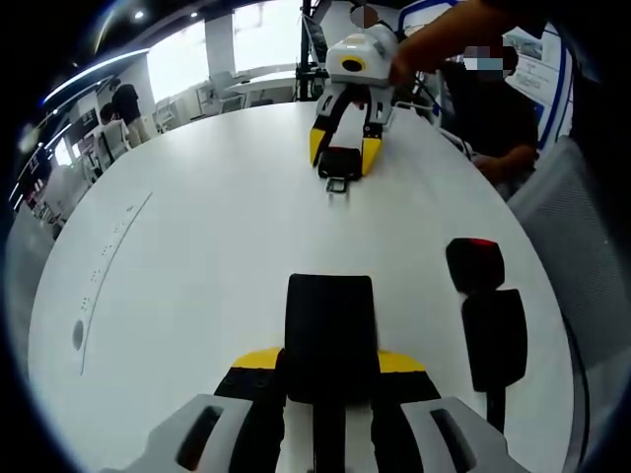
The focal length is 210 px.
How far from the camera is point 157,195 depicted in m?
0.239

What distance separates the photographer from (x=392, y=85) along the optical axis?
0.644 ft

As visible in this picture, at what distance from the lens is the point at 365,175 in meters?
0.242

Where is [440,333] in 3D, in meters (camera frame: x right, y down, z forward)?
(0.084, 0.060, 0.128)

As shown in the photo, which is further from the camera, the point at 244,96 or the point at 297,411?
the point at 244,96

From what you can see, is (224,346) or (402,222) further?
(402,222)

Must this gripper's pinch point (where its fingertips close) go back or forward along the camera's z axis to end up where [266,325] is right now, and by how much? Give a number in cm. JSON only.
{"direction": "forward", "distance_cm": 1.9}

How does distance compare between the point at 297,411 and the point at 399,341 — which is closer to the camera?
the point at 297,411

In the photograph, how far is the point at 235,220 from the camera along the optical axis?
0.197 metres

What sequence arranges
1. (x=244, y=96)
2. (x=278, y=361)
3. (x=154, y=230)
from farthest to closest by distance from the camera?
(x=244, y=96) → (x=154, y=230) → (x=278, y=361)

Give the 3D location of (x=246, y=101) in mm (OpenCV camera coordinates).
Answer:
(-712, -1373, 1436)

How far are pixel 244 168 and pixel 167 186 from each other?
141 mm

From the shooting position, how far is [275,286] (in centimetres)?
15.3

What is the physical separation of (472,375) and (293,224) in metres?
0.198

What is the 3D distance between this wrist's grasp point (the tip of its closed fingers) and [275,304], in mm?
53

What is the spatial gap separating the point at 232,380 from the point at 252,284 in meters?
0.093

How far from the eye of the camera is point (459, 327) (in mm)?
129

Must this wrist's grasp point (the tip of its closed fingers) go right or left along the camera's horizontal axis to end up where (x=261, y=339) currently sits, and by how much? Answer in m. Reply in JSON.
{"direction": "left", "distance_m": 0.047}

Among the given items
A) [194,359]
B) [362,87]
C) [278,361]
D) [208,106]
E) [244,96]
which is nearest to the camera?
[278,361]

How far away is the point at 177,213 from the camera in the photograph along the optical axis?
0.209 meters

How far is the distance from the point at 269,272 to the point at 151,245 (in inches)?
6.29

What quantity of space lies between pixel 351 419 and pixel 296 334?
0.067 meters

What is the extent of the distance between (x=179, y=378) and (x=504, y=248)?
335 millimetres

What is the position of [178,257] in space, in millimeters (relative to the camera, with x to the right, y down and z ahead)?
(-144, 5, 169)

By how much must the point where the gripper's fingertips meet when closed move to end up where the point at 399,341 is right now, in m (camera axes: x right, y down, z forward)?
(0.048, 0.002, 0.012)

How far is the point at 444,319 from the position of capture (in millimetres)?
134

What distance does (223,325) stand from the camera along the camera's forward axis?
0.437ft
